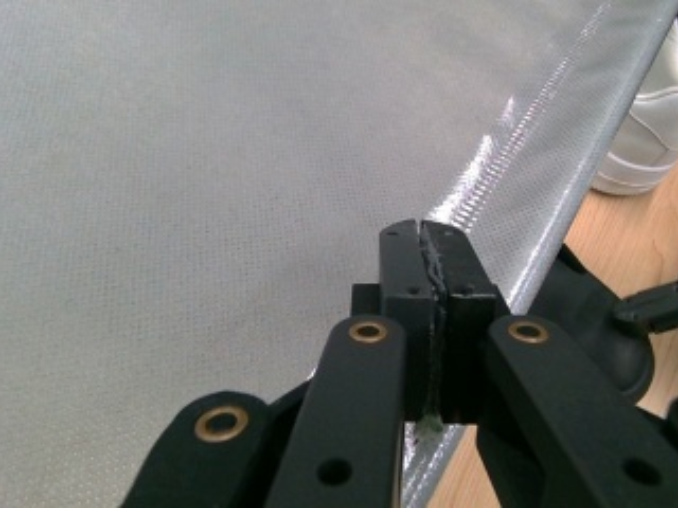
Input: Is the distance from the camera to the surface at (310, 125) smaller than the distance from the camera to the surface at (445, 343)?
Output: no
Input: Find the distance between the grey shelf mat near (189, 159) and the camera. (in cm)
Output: 13.8 cm
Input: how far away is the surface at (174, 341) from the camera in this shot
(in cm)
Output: 11.6 cm
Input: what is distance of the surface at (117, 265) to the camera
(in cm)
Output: 12.4 cm
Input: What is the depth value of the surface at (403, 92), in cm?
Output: 15.3 cm
